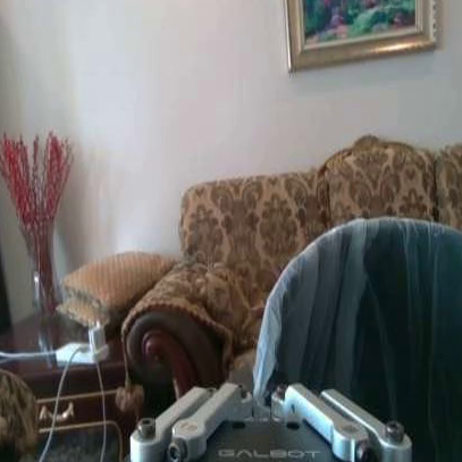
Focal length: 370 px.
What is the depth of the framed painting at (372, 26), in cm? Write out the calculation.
Real size ≈ 79.3 cm
Opposite edges: (287, 26), (436, 26)
Size in pixels = 436 - 287 = 149 px
Depth = focal length × real size / size in pixels = 370 × 79.3 / 149 = 196.9 cm
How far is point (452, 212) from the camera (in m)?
1.749
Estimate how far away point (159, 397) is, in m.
1.323
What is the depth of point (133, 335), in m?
1.260
